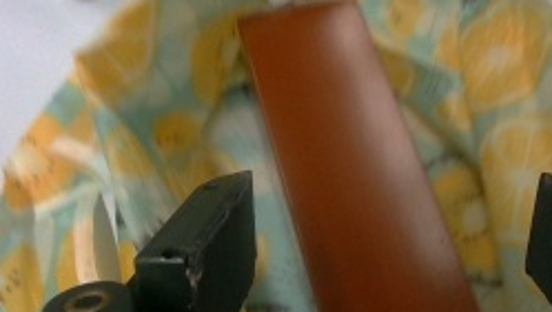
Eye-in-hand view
Taking depth into account, the long brown leather case at column 375, row 253 and the lemon-print cloth bag at column 497, row 63 are 3.9in apart.
The depth offset of the lemon-print cloth bag at column 497, row 63 relative to the surface at column 171, row 244 is 4.5in.
The vector from the surface at column 267, row 25 to the surface at column 89, row 78 has a length of 2.7in.
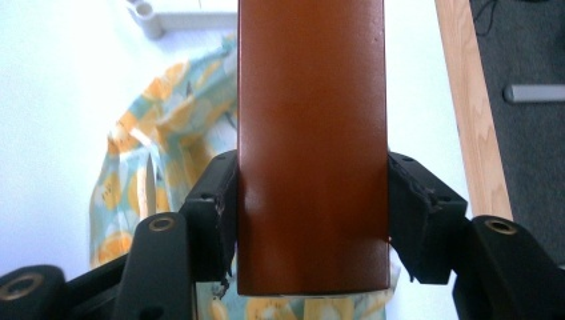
Taking depth into account, the lemon fabric at column 160, row 152 and the brown box at column 313, row 134 are 5.5in apart.
The depth offset of the lemon fabric at column 160, row 152 relative to the brown box at column 313, row 134 is 4.1in.
The vector from the surface at column 415, row 234 to the surface at column 401, row 124 has a length of 11.2in.
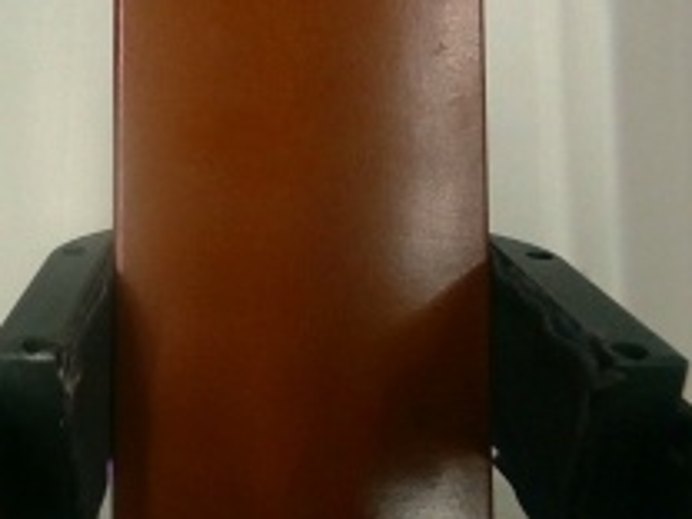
Taking depth into account, the surface at column 454, row 121 and the surface at column 141, row 311 are 1.8in apart.
The depth offset of the surface at column 28, row 58 relative to the surface at column 194, row 128 is 3.2in.
The vector from the surface at column 194, row 128 to the surface at column 14, row 101 has a length of 4.0in.
